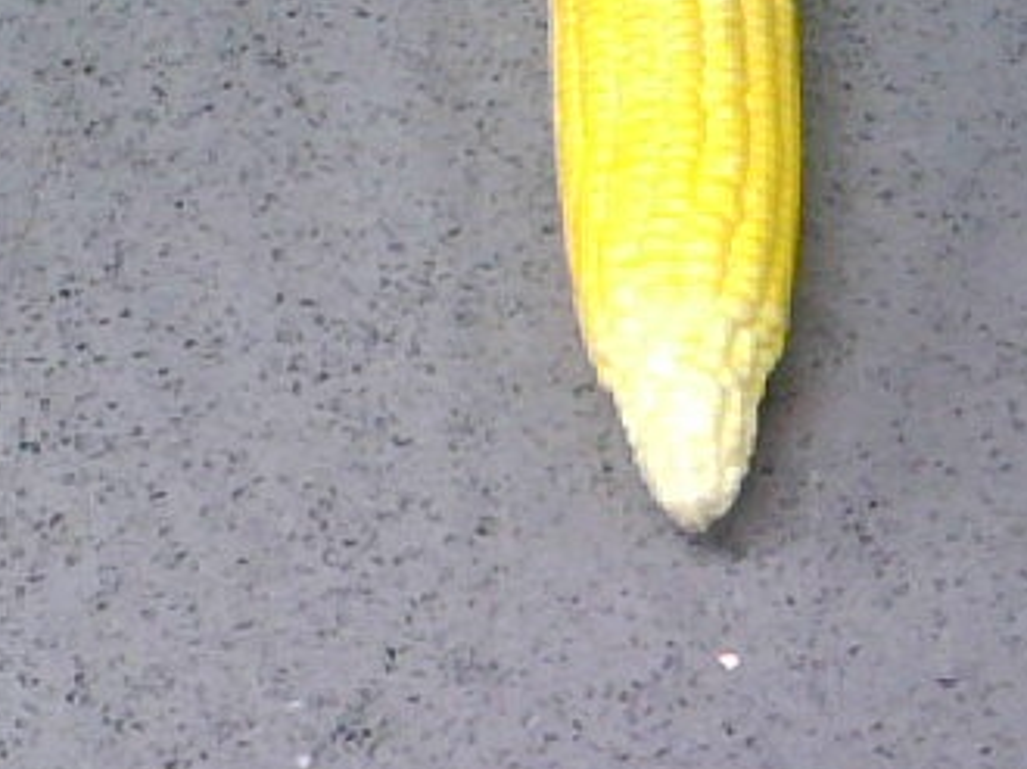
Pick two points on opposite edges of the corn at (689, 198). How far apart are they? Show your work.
True size ≈ 4.4 cm
Opposite edges: (562, 202), (801, 195)
Apparent size = √((801 − 562)² + (202 − 195)²) = 239 px
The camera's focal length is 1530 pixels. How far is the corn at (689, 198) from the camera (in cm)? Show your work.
Depth = focal length × true size / apparent size = 1530 × 4.4 / 239 = 28.2 cm
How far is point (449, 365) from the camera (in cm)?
30.4
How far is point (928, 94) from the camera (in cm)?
34.1
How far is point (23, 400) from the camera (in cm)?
29.9
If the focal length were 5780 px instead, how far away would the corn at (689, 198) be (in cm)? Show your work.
Depth = focal length × true size / apparent size = 5780 × 4.4 / 239 = 106.4 cm
